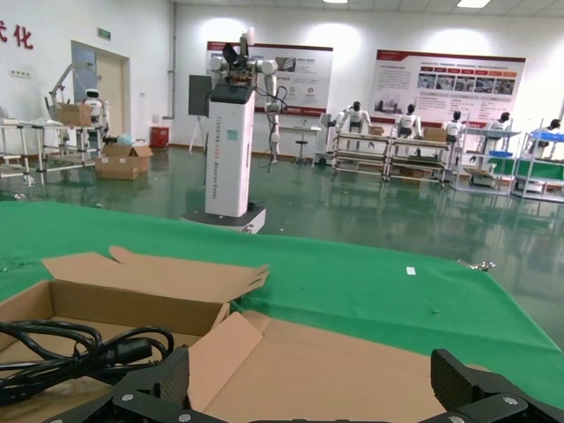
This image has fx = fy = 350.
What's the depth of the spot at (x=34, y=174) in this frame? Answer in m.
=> 4.45 m
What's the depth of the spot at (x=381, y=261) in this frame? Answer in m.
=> 0.73 m
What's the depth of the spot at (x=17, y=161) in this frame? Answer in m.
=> 4.30 m
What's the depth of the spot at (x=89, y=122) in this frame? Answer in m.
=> 4.78 m
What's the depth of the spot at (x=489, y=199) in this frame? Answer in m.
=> 5.21 m
